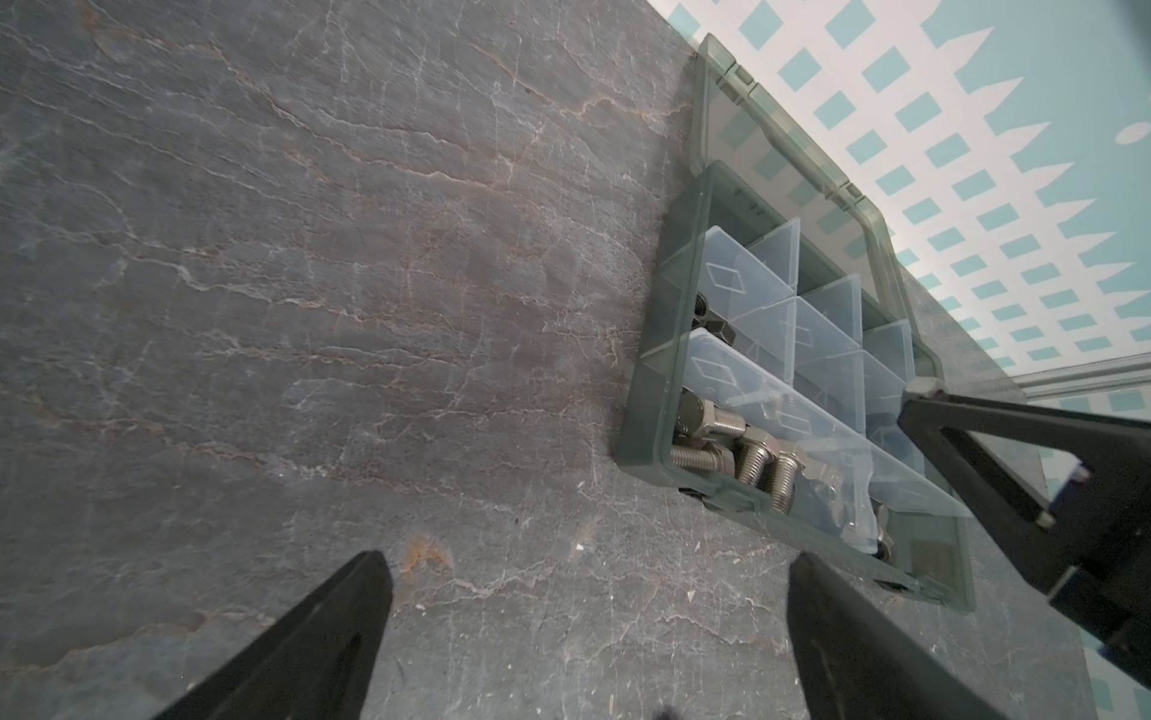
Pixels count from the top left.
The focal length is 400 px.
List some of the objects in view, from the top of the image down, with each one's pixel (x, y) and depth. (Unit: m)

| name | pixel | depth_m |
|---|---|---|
| dark metal nut | [720, 329] | 0.262 |
| silver metal bolt | [698, 417] | 0.233 |
| silver metal bolt | [754, 456] | 0.256 |
| silver metal bolt | [714, 457] | 0.233 |
| silver metal bolt | [783, 472] | 0.263 |

